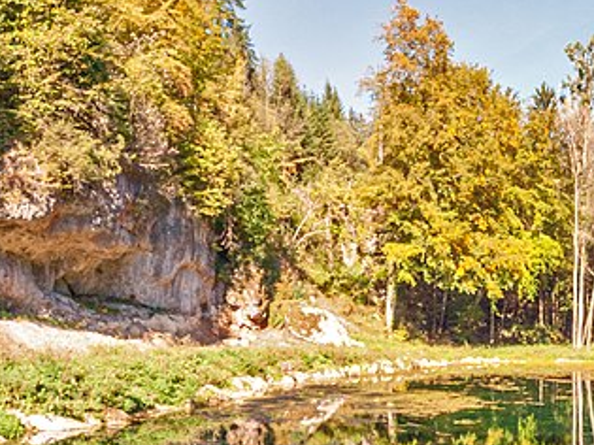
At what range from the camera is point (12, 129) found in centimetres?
2105

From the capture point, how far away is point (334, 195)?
33372 mm

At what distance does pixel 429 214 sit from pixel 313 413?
15.8 meters

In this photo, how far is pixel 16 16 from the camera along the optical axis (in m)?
22.4

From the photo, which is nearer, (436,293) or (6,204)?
(6,204)

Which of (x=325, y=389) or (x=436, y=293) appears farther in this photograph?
(x=436, y=293)

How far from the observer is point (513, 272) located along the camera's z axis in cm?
3280

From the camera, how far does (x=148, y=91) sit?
24.3 m

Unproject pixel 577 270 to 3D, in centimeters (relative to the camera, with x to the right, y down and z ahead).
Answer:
(1205, 205, 3361)

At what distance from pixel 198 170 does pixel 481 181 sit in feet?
38.5

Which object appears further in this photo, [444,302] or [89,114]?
[444,302]

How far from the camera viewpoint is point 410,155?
3230 cm

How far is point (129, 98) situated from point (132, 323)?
6.39 meters

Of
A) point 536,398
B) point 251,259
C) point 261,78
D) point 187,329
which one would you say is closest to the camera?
point 536,398

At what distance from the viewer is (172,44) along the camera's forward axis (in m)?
26.8

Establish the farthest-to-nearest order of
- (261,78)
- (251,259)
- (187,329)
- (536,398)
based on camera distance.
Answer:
(261,78), (251,259), (187,329), (536,398)

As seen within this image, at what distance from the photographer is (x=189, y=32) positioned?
27.9m

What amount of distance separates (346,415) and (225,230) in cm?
1439

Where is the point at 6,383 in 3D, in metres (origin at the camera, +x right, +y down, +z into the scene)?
(-4.86, 2.77, 14.86)

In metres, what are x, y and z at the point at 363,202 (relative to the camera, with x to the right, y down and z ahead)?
(2.77, -0.79, 32.88)

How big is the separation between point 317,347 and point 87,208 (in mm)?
8405

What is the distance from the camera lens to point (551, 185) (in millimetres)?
36957

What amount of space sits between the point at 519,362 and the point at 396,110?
1087 centimetres
